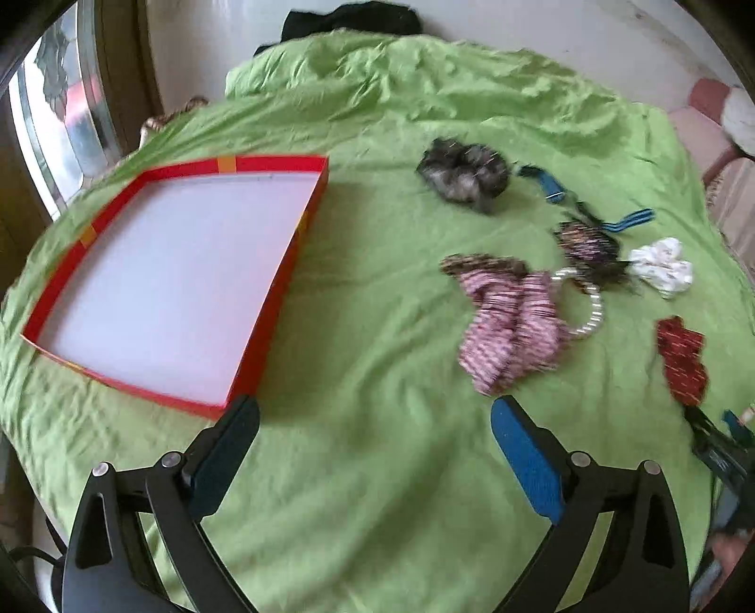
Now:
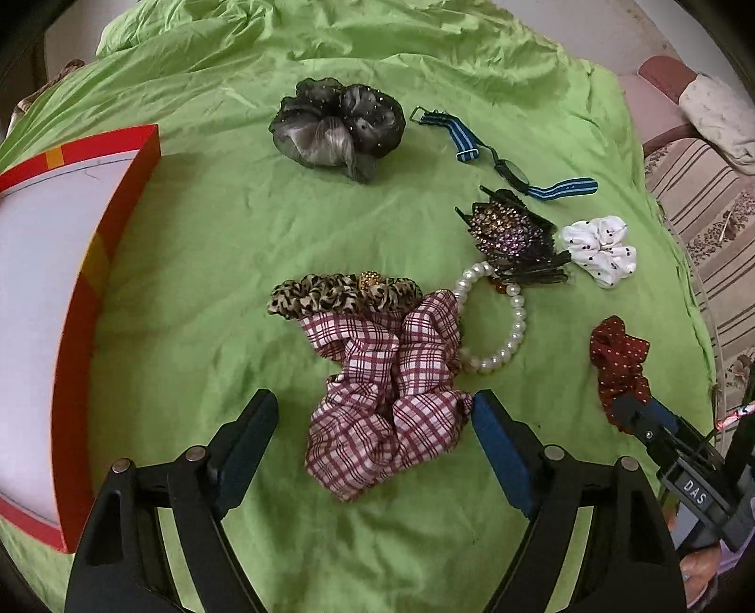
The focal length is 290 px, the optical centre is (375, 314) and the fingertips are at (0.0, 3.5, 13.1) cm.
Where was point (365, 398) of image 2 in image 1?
[502, 316]
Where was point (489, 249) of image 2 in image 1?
[573, 256]
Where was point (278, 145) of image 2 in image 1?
[425, 184]
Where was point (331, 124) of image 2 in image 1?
[463, 171]
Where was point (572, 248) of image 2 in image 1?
[638, 265]
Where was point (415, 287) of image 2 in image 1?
[528, 265]
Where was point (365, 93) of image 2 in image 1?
[482, 150]
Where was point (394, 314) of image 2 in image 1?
[518, 277]
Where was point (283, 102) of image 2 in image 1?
[425, 154]
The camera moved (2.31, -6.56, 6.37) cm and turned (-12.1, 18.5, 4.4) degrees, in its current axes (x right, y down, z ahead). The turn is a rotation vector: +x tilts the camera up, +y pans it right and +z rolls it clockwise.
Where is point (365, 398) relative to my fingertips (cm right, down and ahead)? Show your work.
Match in image 1: (502, 316)
Lens distortion: small
Corrected for the turn = (502, 316) rotated by (12.1, -18.5, -4.4) degrees = (400, 250)
Disparity in y = 250 − 398 = -148 px
Pixels from centre = 250 − 314 = -64 px
Depth = (focal length × move down − pixels from centre × move ahead) ÷ disparity = (290 × (-6.56) − (-64) × 6.37) ÷ (-148) = (-1902.4 − (-407.68)) ÷ (-148) = -1494.72 ÷ (-148) = 10.1 cm
Right of the camera = (x − centre x) × depth ÷ focal length = (365 − 375) × 10.1 ÷ 290 = -0.3 cm
Down from the camera = (y − centre y) × depth ÷ focal length = (398 − 314) × 10.1 ÷ 290 = 2.9 cm
Offset = (right, down, depth) − fingertips = (-0.3, 2.9, 10.1) − (0.0, 3.5, 13.1) = (-0.3, -0.6, -3.0) cm
If I closed now, would that point be between the fingertips? maybe
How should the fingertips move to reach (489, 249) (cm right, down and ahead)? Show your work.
Match in image 1: (573, 256)
Lens distortion: too large to triangulate
Estimated depth ≈ 16.6 cm
Right of the camera ≈ 7.0 cm
Down from the camera ≈ -4.1 cm
Offset = (right, down, depth) − fingertips = (7.0, -4.1, 16.6) − (0.0, 3.5, 13.1) = (7.0, -7.6, 3.5) cm
If I closed now, would that point be between the fingertips? no
